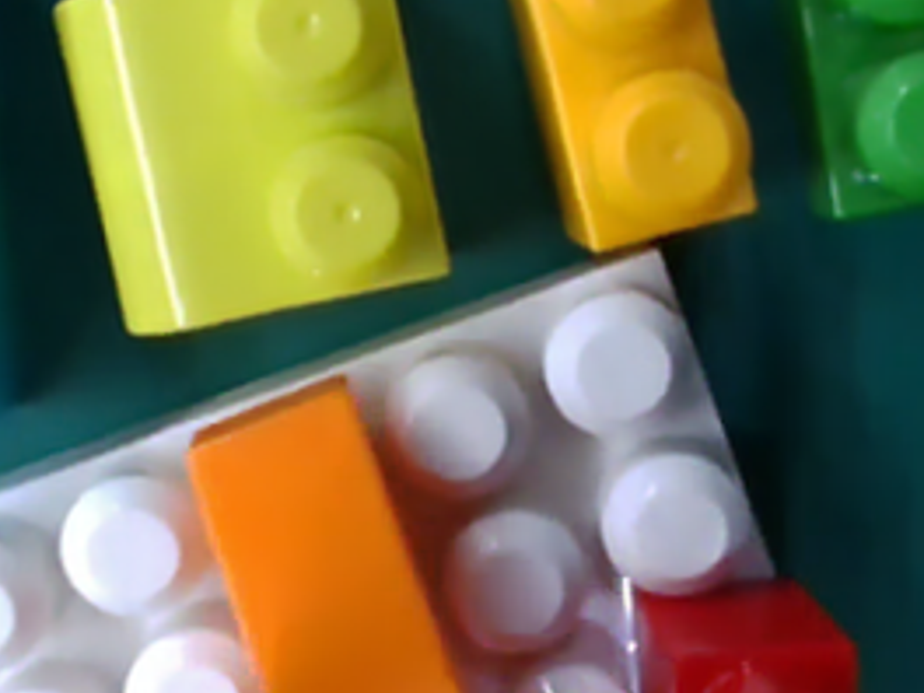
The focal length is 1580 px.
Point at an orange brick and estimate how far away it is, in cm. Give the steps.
Pixel: (295, 505)
Edge pixels: (247, 632), (414, 571)
Apparent span = √((414 - 247)² + (632 - 571)²) = 178 px
Actual span ≈ 3.1 cm
Distance = focal length · actual span / apparent span = 1580 · 3.1 / 178 = 27.5 cm
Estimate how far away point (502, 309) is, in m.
0.307
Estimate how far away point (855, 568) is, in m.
0.334
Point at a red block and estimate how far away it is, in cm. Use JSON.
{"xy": [754, 663], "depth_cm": 27.1}
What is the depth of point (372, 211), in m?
0.267
